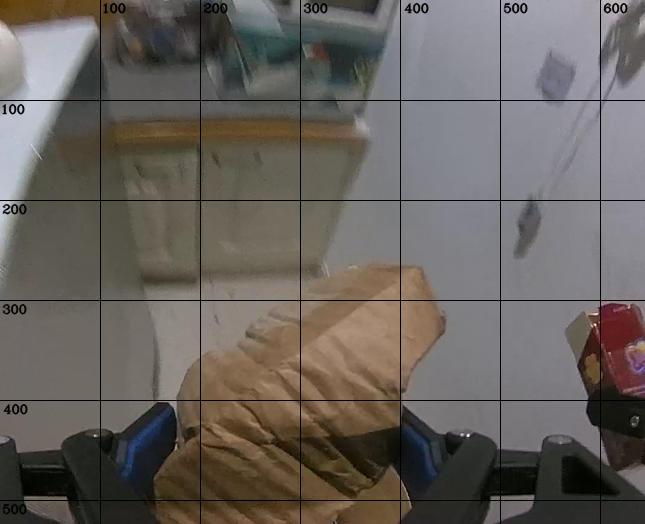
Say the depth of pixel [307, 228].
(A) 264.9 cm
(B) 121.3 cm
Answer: (B) 121.3 cm
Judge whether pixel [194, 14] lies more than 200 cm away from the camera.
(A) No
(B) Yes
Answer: (A) No
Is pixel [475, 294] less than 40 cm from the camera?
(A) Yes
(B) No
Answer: (B) No
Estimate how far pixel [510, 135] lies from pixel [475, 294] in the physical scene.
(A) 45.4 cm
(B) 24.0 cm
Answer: (B) 24.0 cm
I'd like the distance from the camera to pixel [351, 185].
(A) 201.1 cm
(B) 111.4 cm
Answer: (B) 111.4 cm
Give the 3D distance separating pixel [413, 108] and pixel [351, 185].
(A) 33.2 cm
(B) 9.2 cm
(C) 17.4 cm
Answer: (A) 33.2 cm
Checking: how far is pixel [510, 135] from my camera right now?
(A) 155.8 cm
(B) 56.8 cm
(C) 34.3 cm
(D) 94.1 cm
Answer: (B) 56.8 cm
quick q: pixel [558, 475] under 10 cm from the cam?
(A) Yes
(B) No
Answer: (A) Yes
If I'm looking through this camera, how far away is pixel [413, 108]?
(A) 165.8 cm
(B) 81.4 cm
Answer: (B) 81.4 cm
